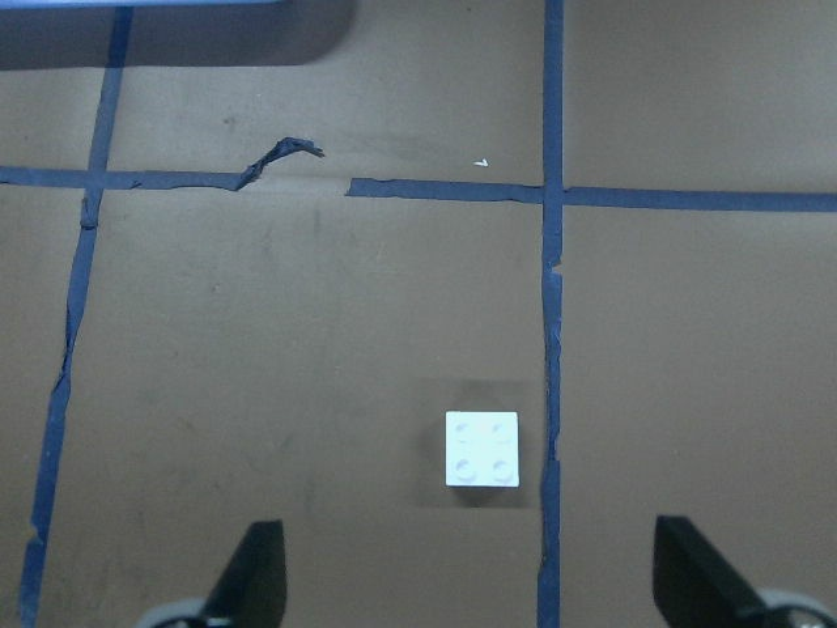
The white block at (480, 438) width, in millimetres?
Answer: It's about 31 mm across.
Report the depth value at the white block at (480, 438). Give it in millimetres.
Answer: It's about 266 mm away.
